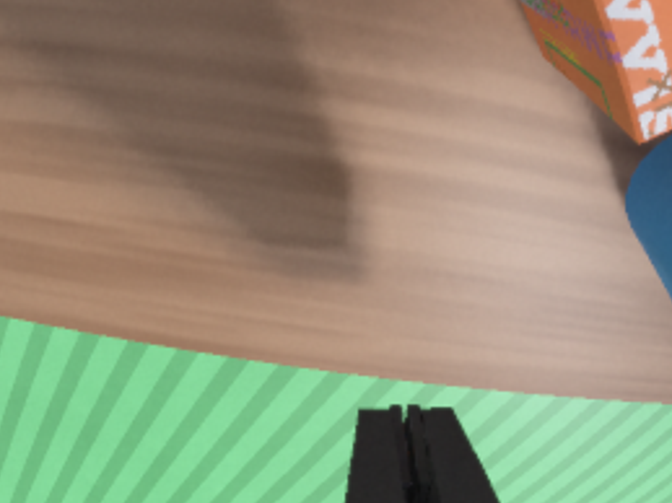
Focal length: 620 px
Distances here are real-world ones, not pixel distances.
Question: Straight-line distance, pixel (154, 309) to pixel (517, 449)? Roughly is fine.
Answer: 0.11 m

Question: Straight-line distance, pixel (265, 50) to pixel (413, 146)? Roughly is fine.
Answer: 0.03 m

Question: Straight-line distance, pixel (9, 501) to pixel (304, 276)? Roughly is fine.
Answer: 0.15 m

Question: distance camera pixel (304, 276)
Roughly is fine.
Answer: 0.14 m

